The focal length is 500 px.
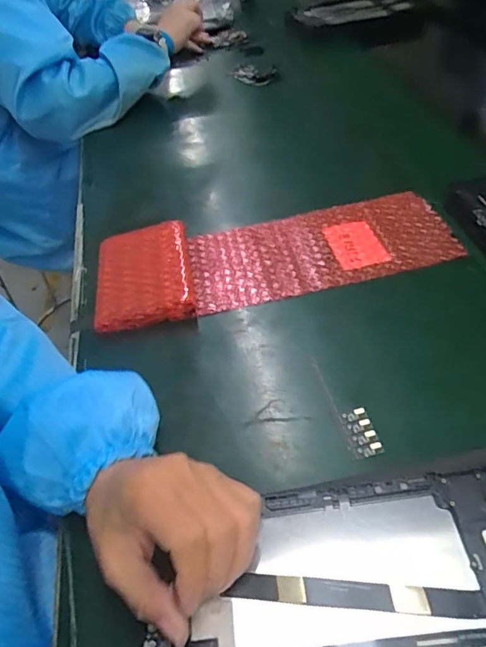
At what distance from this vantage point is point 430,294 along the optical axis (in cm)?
44.5

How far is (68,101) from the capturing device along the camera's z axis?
0.718 m

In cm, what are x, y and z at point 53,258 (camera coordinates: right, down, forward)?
(-38.7, -13.2, 102.0)

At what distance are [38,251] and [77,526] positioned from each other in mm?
796

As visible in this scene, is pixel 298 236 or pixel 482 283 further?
pixel 298 236

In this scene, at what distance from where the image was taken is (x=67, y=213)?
939 mm

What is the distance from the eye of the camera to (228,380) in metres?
0.413

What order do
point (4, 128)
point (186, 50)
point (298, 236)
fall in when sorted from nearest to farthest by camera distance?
1. point (298, 236)
2. point (4, 128)
3. point (186, 50)

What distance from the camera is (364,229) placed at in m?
0.518

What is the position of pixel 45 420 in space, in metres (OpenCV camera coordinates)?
(-0.125, 0.061, 0.315)

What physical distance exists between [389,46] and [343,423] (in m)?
0.911

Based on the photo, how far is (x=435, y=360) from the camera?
40.6 centimetres

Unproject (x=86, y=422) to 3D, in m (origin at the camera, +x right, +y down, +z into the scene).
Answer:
(-0.101, 0.064, 0.322)

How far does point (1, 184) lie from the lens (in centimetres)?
89.5

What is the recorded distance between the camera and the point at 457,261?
18.36 inches

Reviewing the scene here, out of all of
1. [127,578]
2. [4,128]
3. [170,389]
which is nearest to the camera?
[127,578]

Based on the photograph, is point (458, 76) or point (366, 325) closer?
point (366, 325)

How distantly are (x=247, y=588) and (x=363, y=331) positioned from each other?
22.9cm

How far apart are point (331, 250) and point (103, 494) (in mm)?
317

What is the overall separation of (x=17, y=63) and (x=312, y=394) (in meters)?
0.645

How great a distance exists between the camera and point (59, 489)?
31.9 cm

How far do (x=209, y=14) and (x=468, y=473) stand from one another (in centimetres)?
105.0

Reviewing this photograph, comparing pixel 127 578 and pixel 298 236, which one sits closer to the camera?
pixel 127 578
